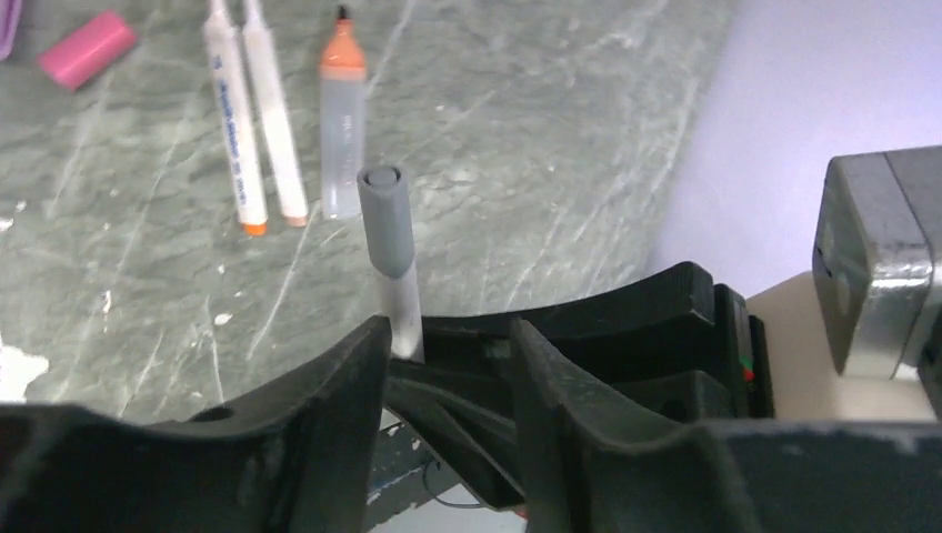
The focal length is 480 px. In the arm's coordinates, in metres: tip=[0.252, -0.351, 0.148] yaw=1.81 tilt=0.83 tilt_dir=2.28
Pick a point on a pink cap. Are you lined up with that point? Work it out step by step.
Pink cap: pixel (102, 39)
Where the gripper would land if lowered vertically: (266, 199)
Gap right in the image ≈ -0.044 m
Gap up in the image ≈ 0.073 m
Image right, in the arm's axes = (cos(yaw), sin(yaw)) = (cos(1.81), sin(1.81)) = (-0.237, 0.972)
Image up, in the arm's axes = (-sin(yaw), cos(yaw)) = (-0.972, -0.237)
Move = gap right * image right + gap up * image up = -0.044 * (-0.237, 0.972) + 0.073 * (-0.972, -0.237) = (-0.061, -0.060) m
Goal = tip + move = (0.252, -0.351) + (-0.061, -0.060) = (0.191, -0.411) m
Distance to move = sqrt((-0.061)^2 + (-0.060)^2) = 0.086 m
Lined up (within 0.02 m)? 0.086 >= 0.02, so no
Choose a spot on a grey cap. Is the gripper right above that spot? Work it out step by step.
Grey cap: pixel (381, 182)
Where the gripper would land if lowered vertically: (266, 199)
Gap right in the image ≈ -0.019 m (as if seen from straight overhead; perspective puts the point's pixel right of the landing spot)
Gap up in the image ≈ 0.051 m
Image right, in the arm's axes = (cos(yaw), sin(yaw)) = (cos(1.81), sin(1.81)) = (-0.237, 0.972)
Image up, in the arm's axes = (-sin(yaw), cos(yaw)) = (-0.972, -0.237)
Move = gap right * image right + gap up * image up = -0.019 * (-0.237, 0.972) + 0.051 * (-0.972, -0.237) = (-0.045, -0.031) m
Goal = tip + move = (0.252, -0.351) + (-0.045, -0.031) = (0.207, -0.382) m
Distance to move = sqrt((-0.045)^2 + (-0.031)^2) = 0.055 m
Lined up (within 0.02 m)? 0.055 >= 0.02, so no
